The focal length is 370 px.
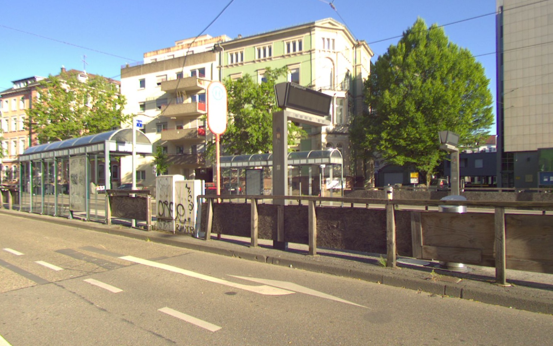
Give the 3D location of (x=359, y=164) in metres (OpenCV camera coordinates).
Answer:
(8.90, -0.86, 40.63)

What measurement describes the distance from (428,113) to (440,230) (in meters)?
25.9

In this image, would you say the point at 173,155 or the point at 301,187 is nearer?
the point at 301,187

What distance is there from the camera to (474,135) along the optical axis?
1284 inches

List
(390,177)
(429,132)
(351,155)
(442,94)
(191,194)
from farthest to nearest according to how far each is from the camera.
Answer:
(390,177), (351,155), (429,132), (442,94), (191,194)

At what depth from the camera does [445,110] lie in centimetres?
2962

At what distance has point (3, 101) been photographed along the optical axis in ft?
195

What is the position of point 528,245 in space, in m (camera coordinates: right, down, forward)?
(3.07, 0.86, 4.67)

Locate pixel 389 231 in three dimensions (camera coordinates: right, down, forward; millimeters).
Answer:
(1716, 864, 5755)

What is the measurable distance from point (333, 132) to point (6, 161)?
177ft

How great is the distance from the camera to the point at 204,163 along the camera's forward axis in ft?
136

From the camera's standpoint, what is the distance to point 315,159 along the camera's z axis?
19.2 metres

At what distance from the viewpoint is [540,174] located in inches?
1314

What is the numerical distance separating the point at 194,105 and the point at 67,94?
18052 millimetres

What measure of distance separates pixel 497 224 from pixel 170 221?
7.07 meters

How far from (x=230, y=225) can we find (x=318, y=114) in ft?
9.99

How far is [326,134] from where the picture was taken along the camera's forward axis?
34.7 m

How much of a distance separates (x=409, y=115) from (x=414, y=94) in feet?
5.01

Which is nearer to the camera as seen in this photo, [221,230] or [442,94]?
[221,230]

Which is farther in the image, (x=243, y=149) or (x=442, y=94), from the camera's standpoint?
(x=243, y=149)

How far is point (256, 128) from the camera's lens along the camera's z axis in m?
30.4

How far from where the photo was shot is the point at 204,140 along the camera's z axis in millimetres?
41394

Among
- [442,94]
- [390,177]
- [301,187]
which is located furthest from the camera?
[390,177]
